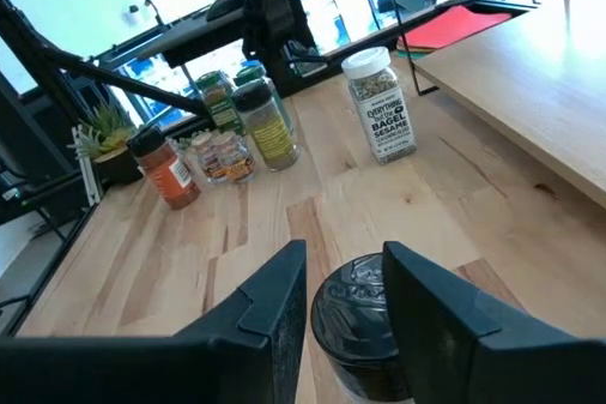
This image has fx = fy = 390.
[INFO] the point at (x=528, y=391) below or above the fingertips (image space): below
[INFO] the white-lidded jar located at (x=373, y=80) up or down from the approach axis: up
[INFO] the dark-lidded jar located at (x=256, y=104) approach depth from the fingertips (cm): 34.8
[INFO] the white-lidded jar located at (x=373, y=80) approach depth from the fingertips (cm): 27.2
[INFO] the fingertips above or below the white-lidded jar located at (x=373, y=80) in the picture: below
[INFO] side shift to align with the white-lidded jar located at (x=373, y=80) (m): right: 0.046
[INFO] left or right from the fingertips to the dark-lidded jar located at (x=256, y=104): left
